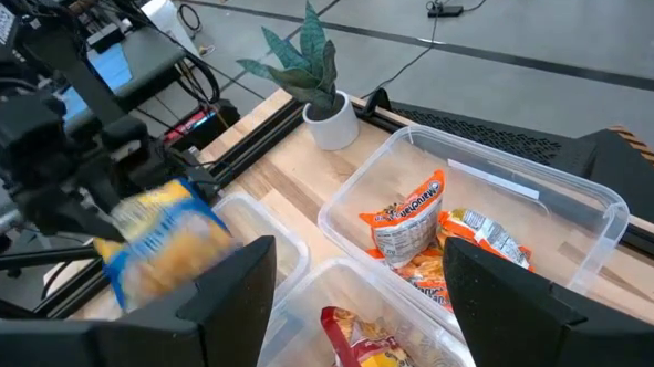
Question: which is nearer, the spot at x=589, y=184 or the spot at x=124, y=20
Answer: the spot at x=589, y=184

Question: Along the optical axis, what's the offset from the spot at x=335, y=263 to the spot at x=396, y=43?
Answer: 2479 millimetres

Question: Which is the closer of the two, the spot at x=437, y=329 or the spot at x=457, y=226?
Answer: the spot at x=437, y=329

Question: From the viewpoint of this shot, is the spot at x=510, y=130 under 500 millimetres away? Answer yes or no.
Answer: no

